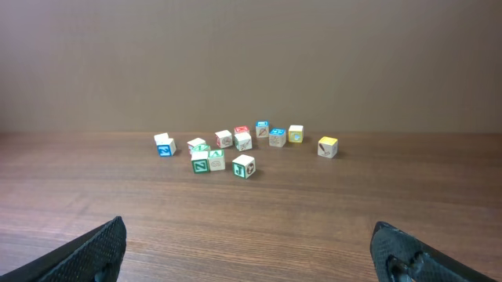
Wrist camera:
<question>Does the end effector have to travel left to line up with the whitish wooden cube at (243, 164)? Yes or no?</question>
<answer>Yes</answer>
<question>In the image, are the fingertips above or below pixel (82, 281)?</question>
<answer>The fingertips appear above pixel (82, 281) in the image.</answer>
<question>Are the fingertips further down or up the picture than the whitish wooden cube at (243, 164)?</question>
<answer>In the picture, the fingertips appear further down.</answer>
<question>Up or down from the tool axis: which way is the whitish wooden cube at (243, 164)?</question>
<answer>It's down in the gripper's frame.</answer>
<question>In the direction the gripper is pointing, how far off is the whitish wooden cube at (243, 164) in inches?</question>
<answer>About 12.8 inches along the axis.</answer>
